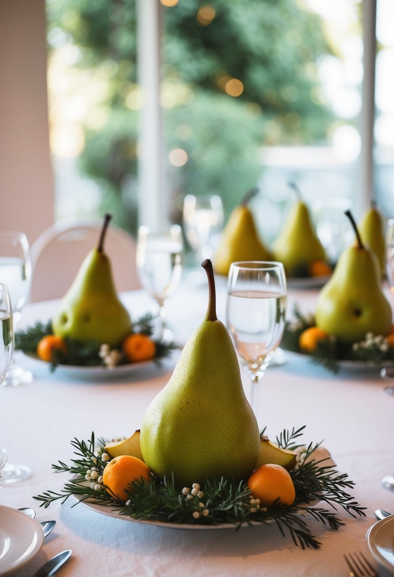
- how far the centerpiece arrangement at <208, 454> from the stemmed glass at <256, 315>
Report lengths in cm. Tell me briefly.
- approx 26.0 cm
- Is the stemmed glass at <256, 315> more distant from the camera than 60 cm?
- yes
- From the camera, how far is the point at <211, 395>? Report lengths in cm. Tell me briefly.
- About 93.2 cm.
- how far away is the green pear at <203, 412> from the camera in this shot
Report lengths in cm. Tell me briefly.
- Around 92.5 cm.
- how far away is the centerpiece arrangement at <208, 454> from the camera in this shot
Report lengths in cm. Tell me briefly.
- Around 92.2 cm.
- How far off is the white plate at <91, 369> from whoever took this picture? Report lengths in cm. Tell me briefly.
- Around 135.4 cm.
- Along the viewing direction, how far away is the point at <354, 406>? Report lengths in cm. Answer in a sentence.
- The point at <354, 406> sits about 127.5 cm away.
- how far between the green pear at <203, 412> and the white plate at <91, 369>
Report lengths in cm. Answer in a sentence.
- They're about 45.3 cm apart.
